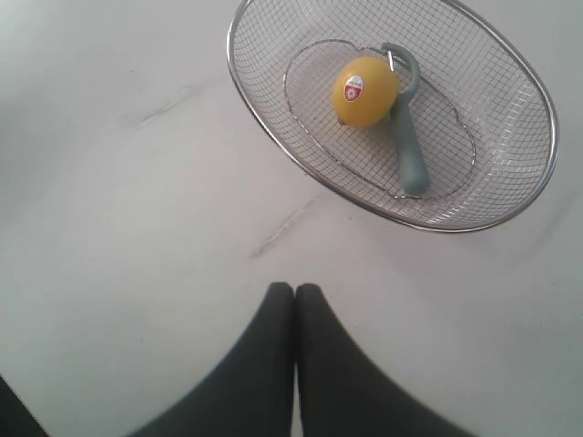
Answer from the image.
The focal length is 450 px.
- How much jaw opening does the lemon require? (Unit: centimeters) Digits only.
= 5.6
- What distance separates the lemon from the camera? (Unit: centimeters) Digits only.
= 39.6
